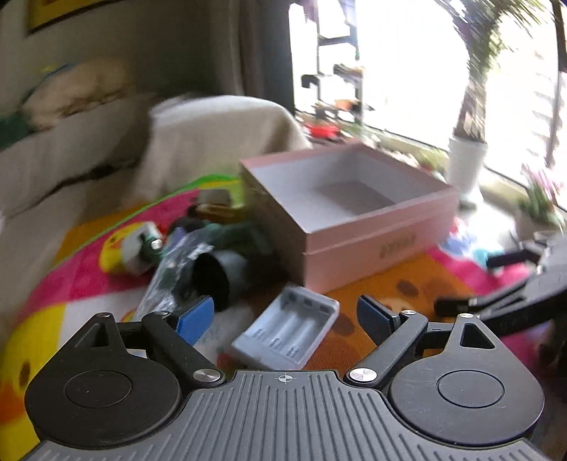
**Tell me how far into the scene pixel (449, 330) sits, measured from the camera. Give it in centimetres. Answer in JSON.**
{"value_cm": 7.9}

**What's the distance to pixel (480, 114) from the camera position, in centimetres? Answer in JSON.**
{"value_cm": 117.2}

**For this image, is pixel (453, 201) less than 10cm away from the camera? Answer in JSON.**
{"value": false}

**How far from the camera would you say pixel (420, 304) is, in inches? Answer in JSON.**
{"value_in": 8.1}

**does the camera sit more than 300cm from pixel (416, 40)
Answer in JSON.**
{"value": false}

